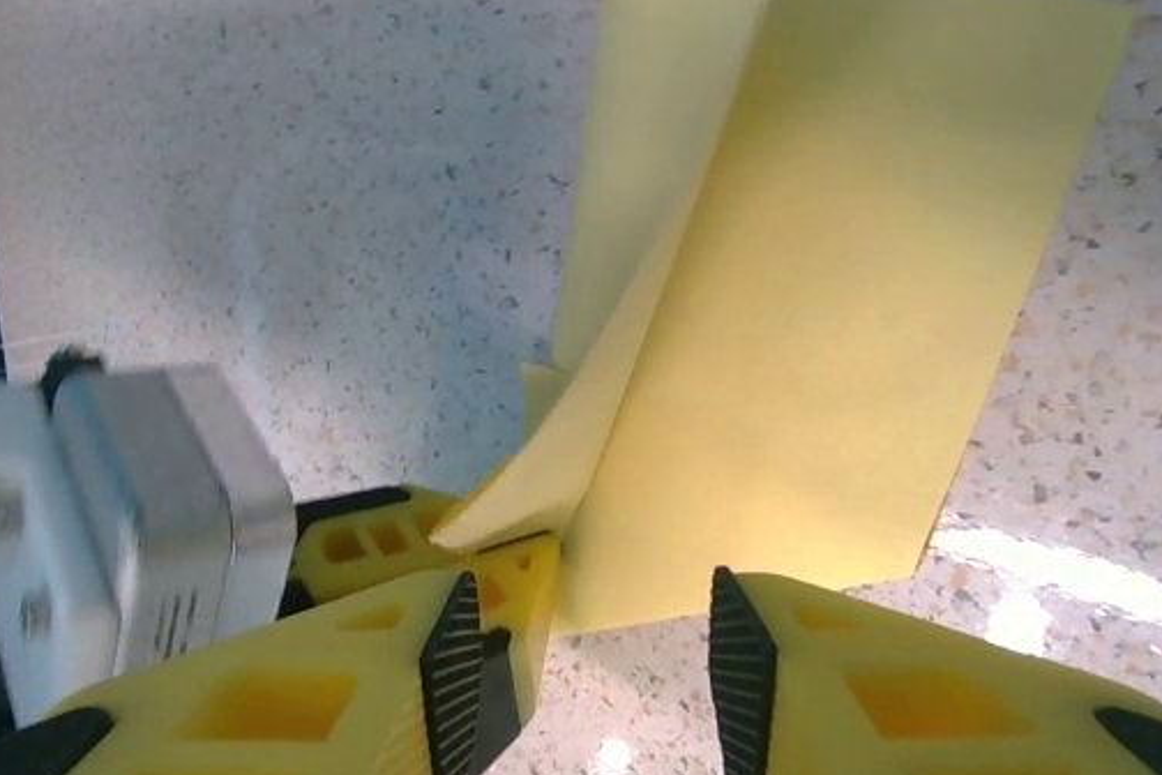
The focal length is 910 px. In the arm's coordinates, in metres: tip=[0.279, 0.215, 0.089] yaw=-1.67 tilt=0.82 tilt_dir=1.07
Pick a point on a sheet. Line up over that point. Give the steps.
Sheet: pixel (835, 296)
Spot straight below the gripper: (938, 423)
Offset right in the picture: about -0.019 m
Offset up in the picture: about 0.020 m
Picture right, in the arm's axes = (cos(yaw), sin(yaw)) = (cos(-1.67), sin(-1.67)) = (-0.099, -0.995)
Picture up, in the arm's axes = (-sin(yaw), cos(yaw)) = (0.995, -0.099)
Move = offset right * picture right + offset up * picture up = -0.019 * (-0.099, -0.995) + 0.020 * (0.995, -0.099) = (0.022, 0.017) m
Target = tip + move = (0.279, 0.215) + (0.022, 0.017) = (0.301, 0.232) m
Length of the move = sqrt(0.022^2 + 0.017^2) = 0.028 m
Lined up already (within 0.02 m)? 0.028 >= 0.02, so no
